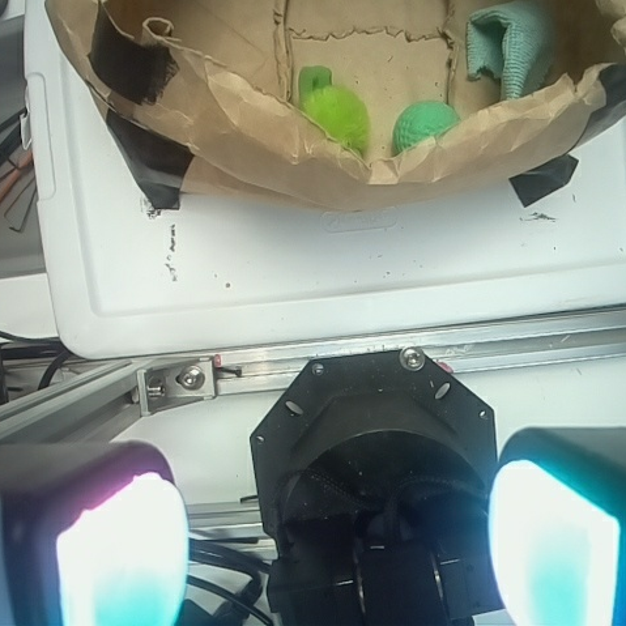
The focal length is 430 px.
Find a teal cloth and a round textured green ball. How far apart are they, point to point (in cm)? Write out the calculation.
Teal cloth: pixel (507, 34), depth ≈ 22.8 cm
Round textured green ball: pixel (426, 119), depth ≈ 24.8 cm
Difference across the image ≈ 6.0 cm
Depth difference = 24.8 − 22.8 = 2.0 cm
Distance = √(difference across the image² + depth difference²) = √(6.0² + 2.0²) = 6.3 cm
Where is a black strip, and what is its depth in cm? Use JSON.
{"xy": [136, 71], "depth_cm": 15.0}
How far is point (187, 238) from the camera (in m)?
0.268
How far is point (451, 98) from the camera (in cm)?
27.0
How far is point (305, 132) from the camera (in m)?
0.145
